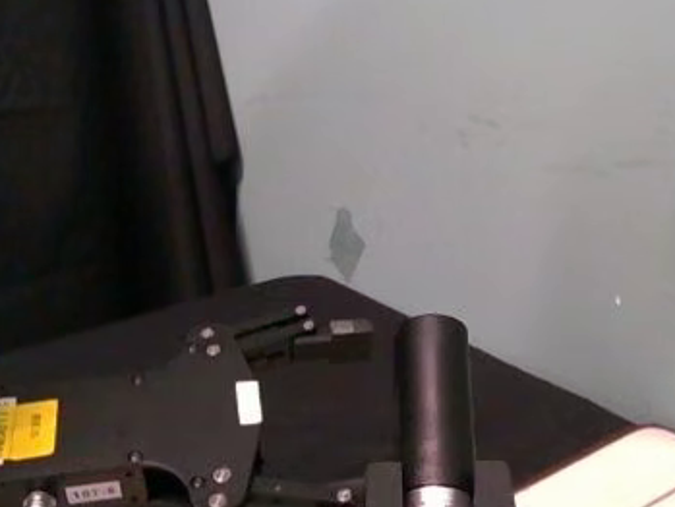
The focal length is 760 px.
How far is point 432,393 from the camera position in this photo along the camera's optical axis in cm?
16.5

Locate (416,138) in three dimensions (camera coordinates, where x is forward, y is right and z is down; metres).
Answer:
(0.594, 0.063, -0.090)

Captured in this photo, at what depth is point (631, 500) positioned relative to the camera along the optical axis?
15.70 inches

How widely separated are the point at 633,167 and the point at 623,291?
0.08m

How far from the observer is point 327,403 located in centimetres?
52.0

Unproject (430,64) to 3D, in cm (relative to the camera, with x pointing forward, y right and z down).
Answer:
(56.3, 7.0, -14.1)

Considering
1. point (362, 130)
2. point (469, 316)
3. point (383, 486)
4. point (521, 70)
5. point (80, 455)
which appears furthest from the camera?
point (362, 130)

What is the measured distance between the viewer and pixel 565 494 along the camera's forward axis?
0.41 meters

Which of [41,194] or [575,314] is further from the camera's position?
[41,194]

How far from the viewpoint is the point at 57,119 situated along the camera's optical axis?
779 millimetres

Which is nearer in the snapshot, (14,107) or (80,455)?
(80,455)

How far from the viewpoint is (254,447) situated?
26.2cm

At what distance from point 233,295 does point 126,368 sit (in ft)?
0.46

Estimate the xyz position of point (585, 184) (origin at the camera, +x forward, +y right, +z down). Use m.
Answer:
(0.471, 0.158, -0.044)

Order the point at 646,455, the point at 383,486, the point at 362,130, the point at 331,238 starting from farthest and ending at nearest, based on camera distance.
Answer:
the point at 331,238 > the point at 362,130 > the point at 646,455 > the point at 383,486

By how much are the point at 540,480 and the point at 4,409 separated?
0.28 metres

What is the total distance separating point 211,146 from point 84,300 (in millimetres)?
211

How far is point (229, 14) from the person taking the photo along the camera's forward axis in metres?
0.78

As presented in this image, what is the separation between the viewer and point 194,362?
29.3cm

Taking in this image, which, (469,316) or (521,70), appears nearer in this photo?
(521,70)

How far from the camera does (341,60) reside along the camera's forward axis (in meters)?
0.65

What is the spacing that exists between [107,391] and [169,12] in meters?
0.57

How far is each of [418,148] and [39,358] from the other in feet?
1.13
